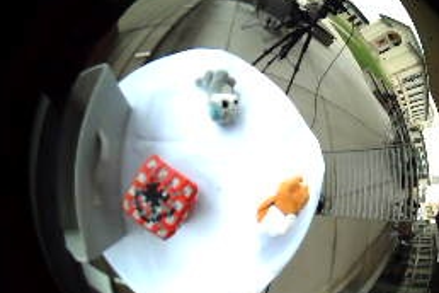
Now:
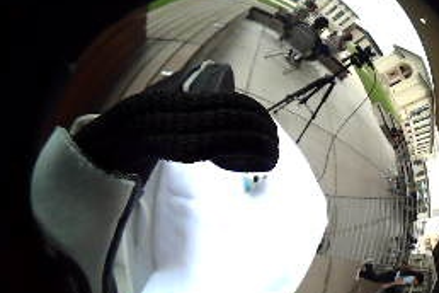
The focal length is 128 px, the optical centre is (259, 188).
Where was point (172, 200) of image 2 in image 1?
[142, 146]
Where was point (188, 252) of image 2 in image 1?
hidden
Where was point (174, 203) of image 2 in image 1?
[144, 150]
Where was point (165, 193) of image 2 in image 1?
[133, 139]
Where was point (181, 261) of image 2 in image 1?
hidden
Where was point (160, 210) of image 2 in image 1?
[128, 160]
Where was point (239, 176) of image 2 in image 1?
[209, 111]
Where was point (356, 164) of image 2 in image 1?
[351, 126]
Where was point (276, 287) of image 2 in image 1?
[273, 243]
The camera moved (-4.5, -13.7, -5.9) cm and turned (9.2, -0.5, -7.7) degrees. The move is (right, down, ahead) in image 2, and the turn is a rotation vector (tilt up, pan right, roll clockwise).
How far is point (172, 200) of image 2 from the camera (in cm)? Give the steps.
Match in image 1: (142, 146)
Lens distortion: too large to triangulate
Estimated depth ≈ 31.1 cm
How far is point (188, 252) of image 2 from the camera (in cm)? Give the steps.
Match in image 1: hidden, so can't triangulate
Estimated depth ≈ 30.6 cm
